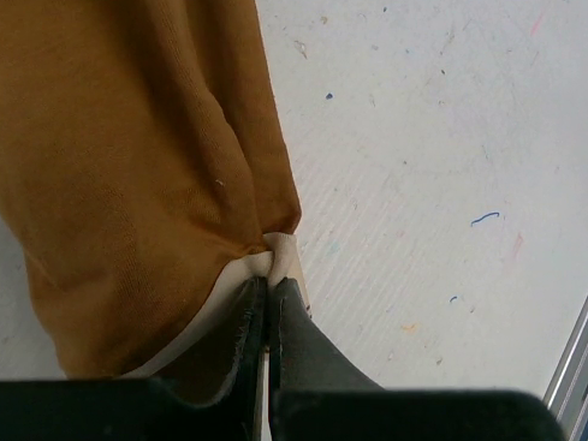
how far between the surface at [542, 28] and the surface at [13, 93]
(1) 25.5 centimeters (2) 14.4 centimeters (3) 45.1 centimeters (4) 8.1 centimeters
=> 1
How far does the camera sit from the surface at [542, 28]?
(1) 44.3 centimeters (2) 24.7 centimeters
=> 2
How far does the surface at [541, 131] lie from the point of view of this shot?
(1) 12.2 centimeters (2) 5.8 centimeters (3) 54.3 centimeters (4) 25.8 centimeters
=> 4
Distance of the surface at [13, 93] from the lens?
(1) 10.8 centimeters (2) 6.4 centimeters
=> 1
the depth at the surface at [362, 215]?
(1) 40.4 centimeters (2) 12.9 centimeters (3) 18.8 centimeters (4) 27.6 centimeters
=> 3
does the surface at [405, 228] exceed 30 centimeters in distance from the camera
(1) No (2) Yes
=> 1
